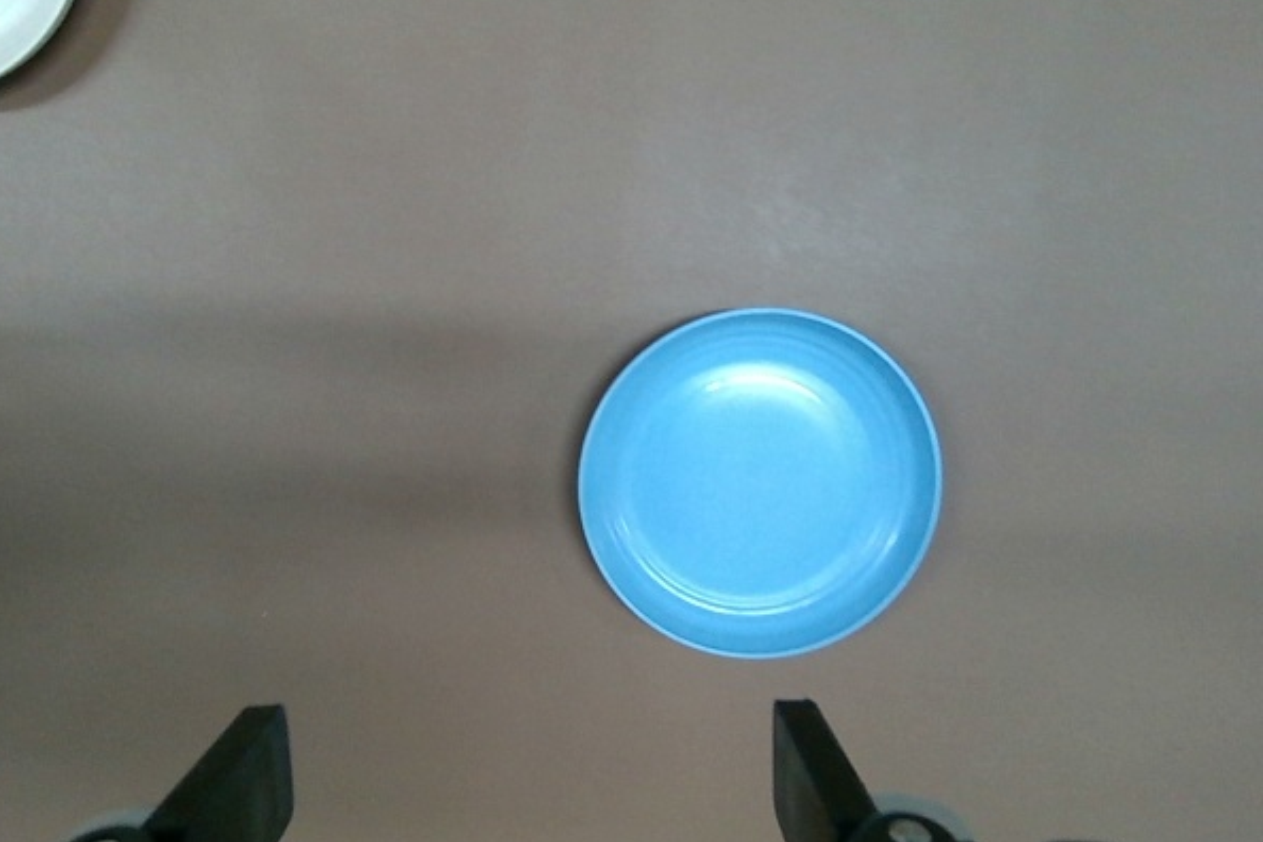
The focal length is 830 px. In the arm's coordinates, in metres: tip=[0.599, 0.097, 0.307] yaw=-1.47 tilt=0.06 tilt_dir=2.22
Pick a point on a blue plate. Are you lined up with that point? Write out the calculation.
Blue plate: at (760, 473)
Going straight down, the gripper lands at: (591, 444)
Gap right in the picture ≈ 0.094 m
Gap up in the picture ≈ -0.021 m
Picture right, in the arm's axes = (cos(yaw), sin(yaw)) = (cos(-1.47), sin(-1.47)) = (0.101, -0.995)
Picture up, in the arm's axes = (-sin(yaw), cos(yaw)) = (0.995, 0.101)
Move = gap right * picture right + gap up * picture up = 0.094 * (0.101, -0.995) + (-0.021) * (0.995, 0.101) = (-0.011, -0.096) m
Target = tip + move = (0.599, 0.097) + (-0.011, -0.096) = (0.588, 0.001) m
Distance to move = sqrt((-0.011)^2 + (-0.096)^2) = 0.097 m
Lined up (within 0.02 m)? 0.097 >= 0.02, so no
